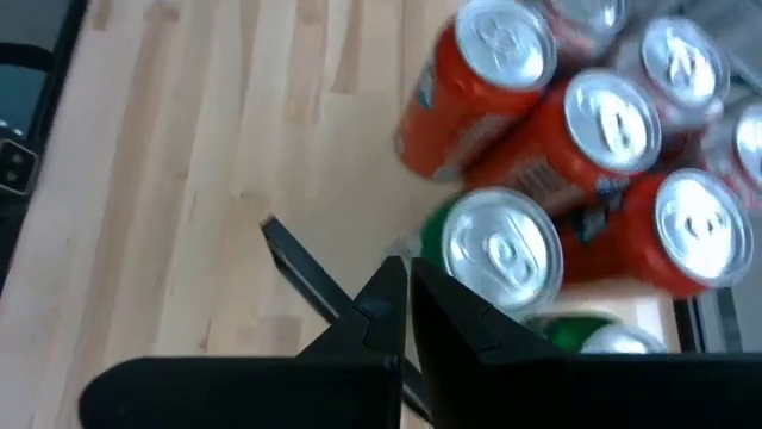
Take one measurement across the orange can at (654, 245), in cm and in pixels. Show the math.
Actual span: about 5.4 cm
Edge pixels: (641, 181), (663, 288)
Span in pixels = sqrt((663 - 641)^2 + (288 - 181)^2) = 109 px
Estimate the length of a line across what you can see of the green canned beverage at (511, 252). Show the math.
Actual span: about 6.1 cm
Edge pixels: (443, 205), (560, 286)
Span in pixels = sqrt((560 - 443)^2 + (286 - 205)^2) = 142 px
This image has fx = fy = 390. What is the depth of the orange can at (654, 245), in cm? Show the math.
Distance from the camera = focal length * actual span / span in pixels = 390 * 5.4 / 109 = 19.3 cm
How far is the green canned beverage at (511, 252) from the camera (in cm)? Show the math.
Distance from the camera = focal length * actual span / span in pixels = 390 * 6.1 / 142 = 16.8 cm
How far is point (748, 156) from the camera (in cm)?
20.6
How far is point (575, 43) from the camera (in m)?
0.21
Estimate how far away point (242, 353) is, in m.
0.38
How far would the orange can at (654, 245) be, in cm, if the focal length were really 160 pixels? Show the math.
Distance from the camera = focal length * actual span / span in pixels = 160 * 5.4 / 109 = 7.9 cm
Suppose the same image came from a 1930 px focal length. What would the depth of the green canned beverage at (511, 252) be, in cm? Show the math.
Distance from the camera = focal length * actual span / span in pixels = 1930 * 6.1 / 142 = 82.9 cm
